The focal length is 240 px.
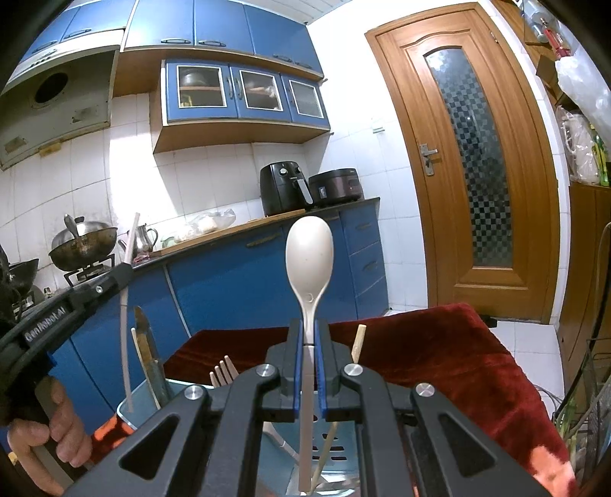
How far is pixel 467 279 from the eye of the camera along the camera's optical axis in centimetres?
113.3

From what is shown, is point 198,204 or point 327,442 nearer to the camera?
point 327,442

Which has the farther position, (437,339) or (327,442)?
(437,339)

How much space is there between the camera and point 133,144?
839 mm

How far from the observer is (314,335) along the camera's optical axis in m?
0.115

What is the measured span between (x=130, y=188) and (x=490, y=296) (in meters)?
2.003

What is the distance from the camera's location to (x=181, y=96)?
2.395 ft

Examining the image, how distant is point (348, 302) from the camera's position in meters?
1.235

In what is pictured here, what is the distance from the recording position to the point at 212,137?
1051 millimetres

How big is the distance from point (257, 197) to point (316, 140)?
635 millimetres

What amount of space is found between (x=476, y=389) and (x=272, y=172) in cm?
118.3

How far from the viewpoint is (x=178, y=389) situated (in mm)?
165

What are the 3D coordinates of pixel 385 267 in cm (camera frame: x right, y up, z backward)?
(53.5, -1.1, -152.1)

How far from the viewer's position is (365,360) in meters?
0.299

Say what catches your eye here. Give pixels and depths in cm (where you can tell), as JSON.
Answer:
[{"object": "spoon", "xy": [308, 252], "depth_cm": 12.9}, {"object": "holder", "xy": [132, 415]}]

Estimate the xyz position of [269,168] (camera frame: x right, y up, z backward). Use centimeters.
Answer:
(-18.8, 50.2, -113.2)

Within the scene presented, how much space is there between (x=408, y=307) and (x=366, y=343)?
1.314 m

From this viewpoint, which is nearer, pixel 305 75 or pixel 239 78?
pixel 239 78
